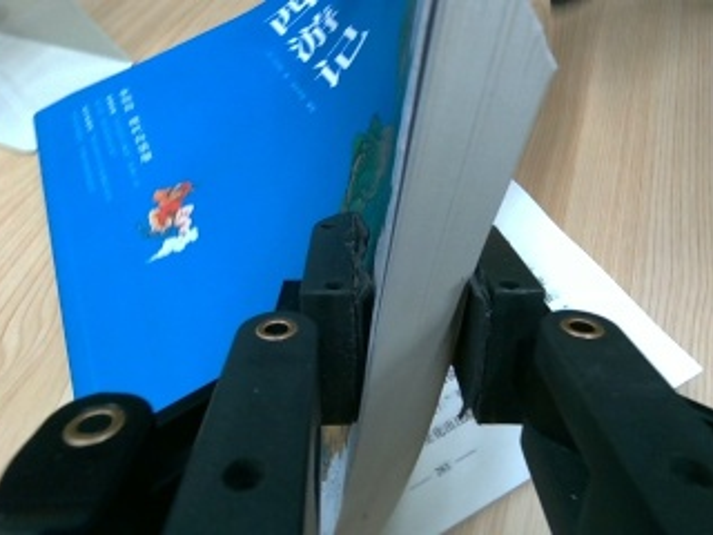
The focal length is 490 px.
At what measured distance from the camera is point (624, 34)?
0.852 ft

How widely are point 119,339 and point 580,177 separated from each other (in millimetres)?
191

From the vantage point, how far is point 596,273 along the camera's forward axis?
17.9 centimetres

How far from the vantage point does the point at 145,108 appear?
21.3 centimetres

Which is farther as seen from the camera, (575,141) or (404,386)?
(575,141)

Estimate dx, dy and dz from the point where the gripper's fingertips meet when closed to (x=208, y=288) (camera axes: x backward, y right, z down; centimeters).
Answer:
(-5.0, -5.5, 1.1)

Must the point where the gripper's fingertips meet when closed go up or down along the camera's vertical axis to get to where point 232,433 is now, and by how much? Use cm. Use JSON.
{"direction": "down", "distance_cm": 2.4}

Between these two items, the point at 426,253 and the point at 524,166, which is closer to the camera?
the point at 426,253

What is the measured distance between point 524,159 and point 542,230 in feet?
0.135

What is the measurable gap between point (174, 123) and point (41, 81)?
163 mm

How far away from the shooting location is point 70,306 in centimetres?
17.1

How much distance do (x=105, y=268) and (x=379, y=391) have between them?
0.425 ft

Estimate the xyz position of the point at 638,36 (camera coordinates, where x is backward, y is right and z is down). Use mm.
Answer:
(-257, 153, -125)

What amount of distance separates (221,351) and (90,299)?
0.061 meters

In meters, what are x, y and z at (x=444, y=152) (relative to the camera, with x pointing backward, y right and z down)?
(-0.068, 0.013, -0.016)

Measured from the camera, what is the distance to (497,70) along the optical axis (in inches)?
2.49

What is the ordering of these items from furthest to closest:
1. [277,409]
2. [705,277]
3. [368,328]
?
1. [705,277]
2. [368,328]
3. [277,409]

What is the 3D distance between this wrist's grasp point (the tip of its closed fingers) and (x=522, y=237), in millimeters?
104

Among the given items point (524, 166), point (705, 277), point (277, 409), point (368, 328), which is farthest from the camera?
point (524, 166)

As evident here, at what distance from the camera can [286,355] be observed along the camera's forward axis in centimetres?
7.0

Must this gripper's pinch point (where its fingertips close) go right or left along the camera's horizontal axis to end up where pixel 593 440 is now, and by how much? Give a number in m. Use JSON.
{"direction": "right", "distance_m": 0.021}

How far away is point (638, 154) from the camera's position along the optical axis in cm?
21.0

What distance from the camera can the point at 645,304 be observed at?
0.559ft

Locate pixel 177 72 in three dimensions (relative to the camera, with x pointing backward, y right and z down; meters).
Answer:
(-0.220, -0.081, -0.088)

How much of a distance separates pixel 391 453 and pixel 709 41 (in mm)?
282

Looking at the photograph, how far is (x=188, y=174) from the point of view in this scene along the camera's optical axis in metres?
0.185

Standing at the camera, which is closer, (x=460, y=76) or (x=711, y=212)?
(x=460, y=76)
